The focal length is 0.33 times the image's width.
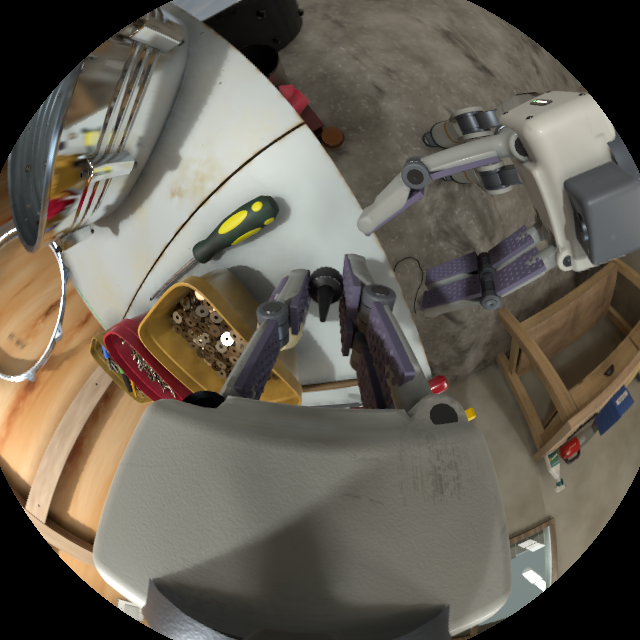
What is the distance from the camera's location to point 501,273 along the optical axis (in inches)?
3.83

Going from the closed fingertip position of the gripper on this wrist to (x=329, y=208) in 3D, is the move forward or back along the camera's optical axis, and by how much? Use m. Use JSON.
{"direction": "forward", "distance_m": 0.050}

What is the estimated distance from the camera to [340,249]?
0.203 metres

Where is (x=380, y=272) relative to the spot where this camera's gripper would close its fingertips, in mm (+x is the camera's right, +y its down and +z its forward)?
(61, -35, 84)

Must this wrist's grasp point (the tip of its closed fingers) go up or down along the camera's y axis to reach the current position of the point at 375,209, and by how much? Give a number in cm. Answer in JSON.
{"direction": "up", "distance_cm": 4.9}

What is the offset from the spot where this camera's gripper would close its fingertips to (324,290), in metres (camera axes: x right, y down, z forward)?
(0.000, -0.002, -0.003)

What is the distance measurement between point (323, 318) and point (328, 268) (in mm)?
43

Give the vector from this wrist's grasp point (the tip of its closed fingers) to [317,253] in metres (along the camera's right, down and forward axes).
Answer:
(-0.006, -0.052, 0.079)

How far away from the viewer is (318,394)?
0.351 m

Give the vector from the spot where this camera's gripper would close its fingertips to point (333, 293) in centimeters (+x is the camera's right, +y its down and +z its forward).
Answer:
(0.5, -0.1, 0.2)

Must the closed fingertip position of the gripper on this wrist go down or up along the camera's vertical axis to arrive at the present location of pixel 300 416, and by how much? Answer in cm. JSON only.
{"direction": "down", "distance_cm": 3.6}

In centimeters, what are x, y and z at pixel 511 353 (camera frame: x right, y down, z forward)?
(127.4, 22.3, 99.3)

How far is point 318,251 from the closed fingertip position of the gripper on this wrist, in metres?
0.094

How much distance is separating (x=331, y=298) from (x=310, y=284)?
17 millimetres

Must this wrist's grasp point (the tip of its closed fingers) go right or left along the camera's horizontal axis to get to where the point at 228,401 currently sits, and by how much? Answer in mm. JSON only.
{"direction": "left", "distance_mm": 24}

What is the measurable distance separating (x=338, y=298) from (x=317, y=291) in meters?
0.015

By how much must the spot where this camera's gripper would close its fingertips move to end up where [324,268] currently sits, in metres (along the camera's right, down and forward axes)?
(0.000, -0.018, 0.007)

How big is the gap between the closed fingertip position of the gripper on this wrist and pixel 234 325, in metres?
0.098

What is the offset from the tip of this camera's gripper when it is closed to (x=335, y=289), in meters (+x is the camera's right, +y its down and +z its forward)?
(0.007, -0.004, 0.003)

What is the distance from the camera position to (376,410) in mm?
45
